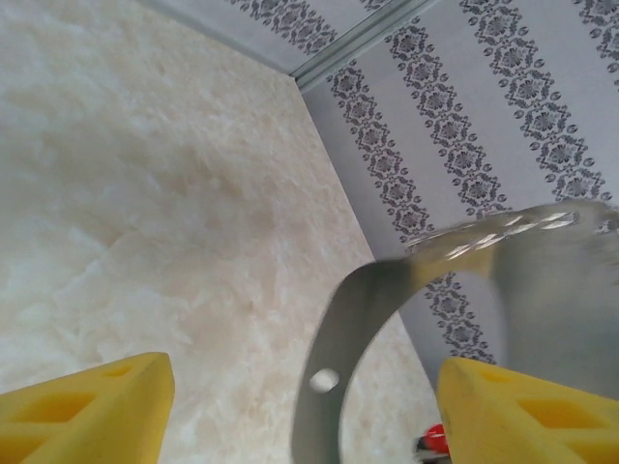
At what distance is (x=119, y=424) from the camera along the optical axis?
7.0cm

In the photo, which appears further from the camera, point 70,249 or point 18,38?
point 18,38

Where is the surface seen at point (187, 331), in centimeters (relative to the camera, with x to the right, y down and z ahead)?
(-8.8, 7.3, 28.7)

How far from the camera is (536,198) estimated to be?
64.2 cm

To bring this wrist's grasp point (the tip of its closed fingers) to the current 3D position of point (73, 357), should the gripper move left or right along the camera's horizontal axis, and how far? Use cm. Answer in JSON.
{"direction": "left", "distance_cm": 13.1}

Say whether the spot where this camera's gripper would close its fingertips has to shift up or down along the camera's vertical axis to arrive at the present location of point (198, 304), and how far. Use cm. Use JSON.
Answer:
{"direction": "down", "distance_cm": 2.2}

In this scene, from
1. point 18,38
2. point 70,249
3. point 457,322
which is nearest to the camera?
point 70,249

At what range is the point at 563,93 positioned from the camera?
607mm

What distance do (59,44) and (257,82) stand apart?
0.321 meters

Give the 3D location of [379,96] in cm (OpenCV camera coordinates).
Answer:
(14.9, -27.0, 73.8)

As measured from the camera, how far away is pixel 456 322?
0.721 meters

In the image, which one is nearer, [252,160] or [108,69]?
[108,69]

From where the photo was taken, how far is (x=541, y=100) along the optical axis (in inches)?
24.50

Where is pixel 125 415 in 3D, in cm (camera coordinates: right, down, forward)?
(-3.4, 3.4, 7.2)

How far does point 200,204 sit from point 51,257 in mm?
149

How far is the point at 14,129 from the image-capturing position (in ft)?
0.781

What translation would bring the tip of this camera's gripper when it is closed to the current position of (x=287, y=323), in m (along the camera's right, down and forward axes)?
(-0.017, 0.057, 0.303)

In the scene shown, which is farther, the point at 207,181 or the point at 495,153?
the point at 495,153

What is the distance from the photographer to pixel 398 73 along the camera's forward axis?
2.354ft

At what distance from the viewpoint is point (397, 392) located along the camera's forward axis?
0.547 m

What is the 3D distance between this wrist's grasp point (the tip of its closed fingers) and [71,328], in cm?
18.6

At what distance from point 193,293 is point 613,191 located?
2.150 ft

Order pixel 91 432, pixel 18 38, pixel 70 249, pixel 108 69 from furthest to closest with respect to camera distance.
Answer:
1. pixel 108 69
2. pixel 18 38
3. pixel 70 249
4. pixel 91 432

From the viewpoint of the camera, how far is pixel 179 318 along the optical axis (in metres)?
0.286

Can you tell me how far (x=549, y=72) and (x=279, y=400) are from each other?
0.652 metres

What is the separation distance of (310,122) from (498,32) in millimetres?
351

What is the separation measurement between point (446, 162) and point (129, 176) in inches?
22.56
